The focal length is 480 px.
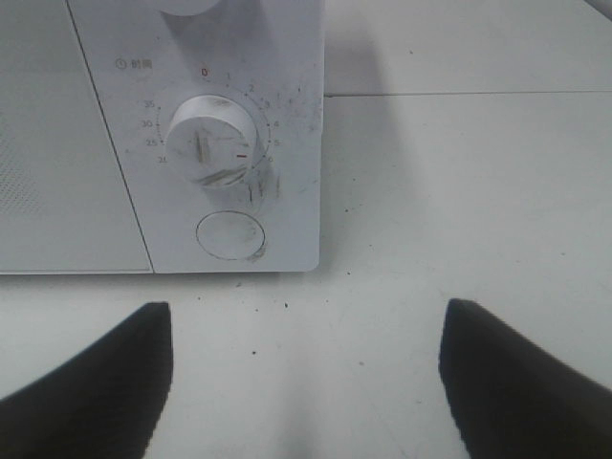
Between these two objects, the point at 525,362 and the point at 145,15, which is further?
the point at 145,15

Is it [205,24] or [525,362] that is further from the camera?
[205,24]

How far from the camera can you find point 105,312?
0.899 ft

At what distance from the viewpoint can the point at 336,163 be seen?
1.268 feet

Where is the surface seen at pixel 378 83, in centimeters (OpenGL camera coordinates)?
(7.5, 13.2, -49.7)

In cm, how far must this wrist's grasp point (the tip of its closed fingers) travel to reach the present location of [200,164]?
10.6

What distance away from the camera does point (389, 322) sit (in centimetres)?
26.6

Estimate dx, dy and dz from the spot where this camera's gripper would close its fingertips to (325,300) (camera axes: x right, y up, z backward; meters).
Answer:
(0.011, -0.021, -0.158)

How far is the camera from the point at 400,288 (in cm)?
28.6

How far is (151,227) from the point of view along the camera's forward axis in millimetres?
249

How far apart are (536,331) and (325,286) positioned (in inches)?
4.64

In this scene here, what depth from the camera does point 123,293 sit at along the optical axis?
285 mm

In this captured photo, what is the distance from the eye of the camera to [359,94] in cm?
48.1

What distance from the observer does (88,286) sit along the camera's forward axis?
0.29m

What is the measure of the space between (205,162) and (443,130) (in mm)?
283

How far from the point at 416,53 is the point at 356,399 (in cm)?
43.6

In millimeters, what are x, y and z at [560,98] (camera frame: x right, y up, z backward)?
(248, 109, -468)

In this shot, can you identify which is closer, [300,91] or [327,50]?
[300,91]

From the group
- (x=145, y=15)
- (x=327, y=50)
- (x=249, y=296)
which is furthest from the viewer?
(x=327, y=50)

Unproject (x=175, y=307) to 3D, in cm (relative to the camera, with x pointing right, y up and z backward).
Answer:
(-7.5, -5.6, -27.6)

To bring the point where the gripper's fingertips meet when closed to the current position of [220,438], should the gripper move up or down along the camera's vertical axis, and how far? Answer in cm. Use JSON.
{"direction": "down", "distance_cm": 7.2}

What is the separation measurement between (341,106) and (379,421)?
0.31 meters

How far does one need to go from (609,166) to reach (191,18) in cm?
34.9

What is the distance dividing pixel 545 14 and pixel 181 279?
62.0 centimetres

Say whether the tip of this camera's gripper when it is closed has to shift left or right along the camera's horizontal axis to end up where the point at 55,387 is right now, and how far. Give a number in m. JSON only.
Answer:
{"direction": "left", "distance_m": 0.040}

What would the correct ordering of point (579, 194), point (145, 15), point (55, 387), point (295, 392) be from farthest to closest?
point (579, 194) → point (295, 392) → point (145, 15) → point (55, 387)

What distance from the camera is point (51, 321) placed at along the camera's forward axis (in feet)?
0.89
